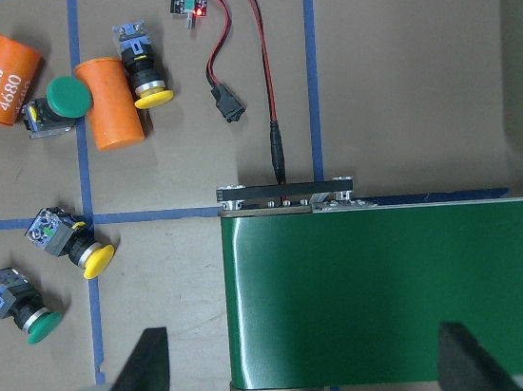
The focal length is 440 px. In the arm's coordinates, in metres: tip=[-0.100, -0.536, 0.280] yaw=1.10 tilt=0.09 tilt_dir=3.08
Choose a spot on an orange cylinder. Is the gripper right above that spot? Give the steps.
Orange cylinder: pixel (6, 70)
Spot straight below the gripper: (289, 239)
Offset right in the picture ≈ -0.265 m
Offset up in the picture ≈ 0.156 m
Picture right, in the arm's axes = (cos(yaw), sin(yaw)) = (cos(1.10), sin(1.10)) = (0.454, 0.891)
Picture up, in the arm's axes = (-sin(yaw), cos(yaw)) = (-0.891, 0.454)
Move = offset right · picture right + offset up · picture up = -0.265 · (0.454, 0.891) + 0.156 · (-0.891, 0.454) = (-0.259, -0.165) m
Goal = tip + move = (-0.100, -0.536) + (-0.259, -0.165) = (-0.359, -0.701) m
Length of the move = √((-0.259)² + (-0.165)²) = 0.307 m
Lined up (within 0.02 m)? 0.307 ≥ 0.02, so no
